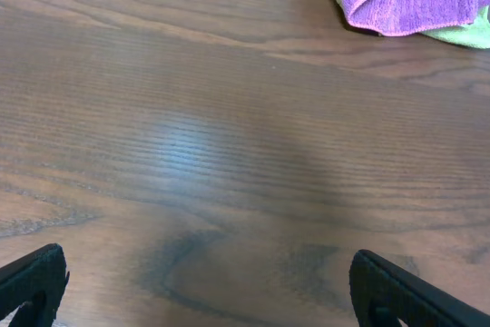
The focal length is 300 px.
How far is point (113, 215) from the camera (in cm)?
18.9
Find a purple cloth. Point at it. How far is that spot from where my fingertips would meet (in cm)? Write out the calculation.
Where the fingertips would meet: at (204, 270), depth ≈ 9.5 cm
Purple cloth: at (396, 17), depth ≈ 30.8 cm
Ahead = object depth - fingertip depth = 30.8 - 9.5 = 21.3 cm
Right of the fingertips ≈ 20.2 cm
Down from the fingertips ≈ -18.8 cm
Distance = √(ahead² + right² + down²) = √(21.3² + 20.2² + (-18.8)²) = 34.9 cm
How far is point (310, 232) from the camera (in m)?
0.201
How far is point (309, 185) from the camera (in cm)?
21.9
